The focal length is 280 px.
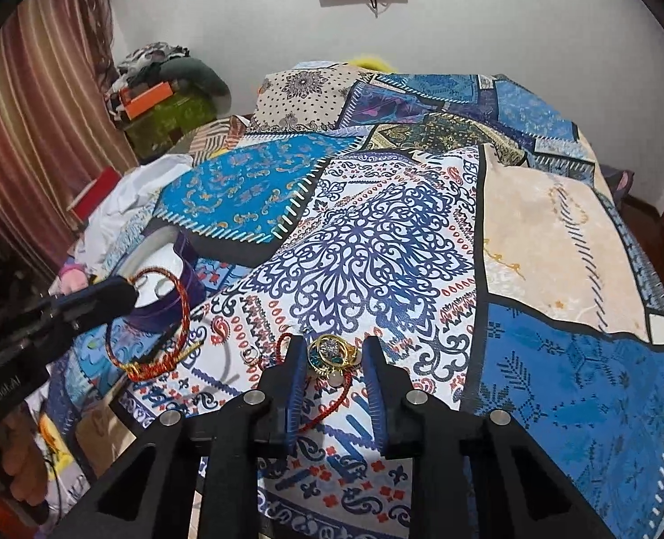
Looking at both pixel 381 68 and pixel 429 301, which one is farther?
pixel 381 68

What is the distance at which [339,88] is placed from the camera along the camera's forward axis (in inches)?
20.27

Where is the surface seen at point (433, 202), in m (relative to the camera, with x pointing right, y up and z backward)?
(0.068, 0.046, -0.175)

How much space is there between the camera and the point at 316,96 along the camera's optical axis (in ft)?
1.673

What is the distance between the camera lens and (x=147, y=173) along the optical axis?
2.513 feet

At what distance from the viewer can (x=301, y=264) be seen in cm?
15.8

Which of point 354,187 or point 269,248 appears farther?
point 354,187

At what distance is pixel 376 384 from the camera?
88 millimetres

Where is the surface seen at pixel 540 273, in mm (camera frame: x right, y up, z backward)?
(137, -1, -145)

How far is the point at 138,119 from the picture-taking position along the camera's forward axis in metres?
1.117

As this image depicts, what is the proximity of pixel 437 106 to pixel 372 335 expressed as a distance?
0.593m

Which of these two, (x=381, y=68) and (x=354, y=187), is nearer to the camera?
(x=354, y=187)

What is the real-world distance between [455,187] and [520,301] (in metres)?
0.098

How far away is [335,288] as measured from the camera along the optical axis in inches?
5.65

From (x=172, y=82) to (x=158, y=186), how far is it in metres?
0.969

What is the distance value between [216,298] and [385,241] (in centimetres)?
10.9

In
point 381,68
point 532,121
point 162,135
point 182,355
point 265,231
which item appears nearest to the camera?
point 182,355

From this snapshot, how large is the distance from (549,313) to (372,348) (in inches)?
4.48

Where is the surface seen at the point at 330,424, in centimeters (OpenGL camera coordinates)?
(-0.1, -6.5, -10.3)

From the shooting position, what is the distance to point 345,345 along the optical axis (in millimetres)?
126

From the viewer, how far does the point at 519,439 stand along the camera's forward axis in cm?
5.2

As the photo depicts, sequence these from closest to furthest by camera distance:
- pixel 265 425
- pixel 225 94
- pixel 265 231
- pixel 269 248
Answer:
pixel 265 425 < pixel 269 248 < pixel 265 231 < pixel 225 94

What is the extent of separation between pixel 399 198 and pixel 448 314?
0.288 feet
